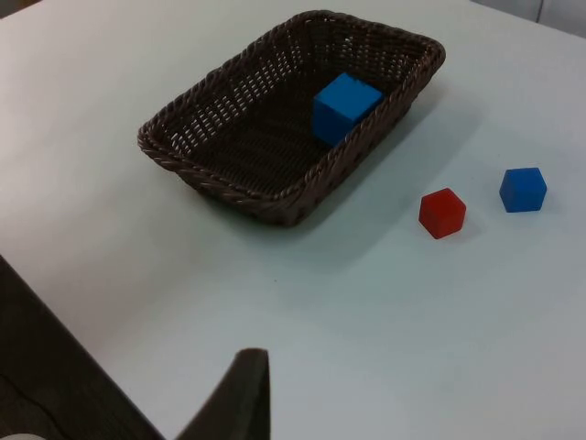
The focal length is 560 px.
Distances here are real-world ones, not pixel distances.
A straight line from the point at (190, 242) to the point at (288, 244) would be nine centimetres long.
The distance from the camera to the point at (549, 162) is fifty-six centimetres.
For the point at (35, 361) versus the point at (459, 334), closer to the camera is the point at (459, 334).
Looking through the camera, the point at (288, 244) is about fifty-one centimetres away.
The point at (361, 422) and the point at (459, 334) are eleven centimetres apart.
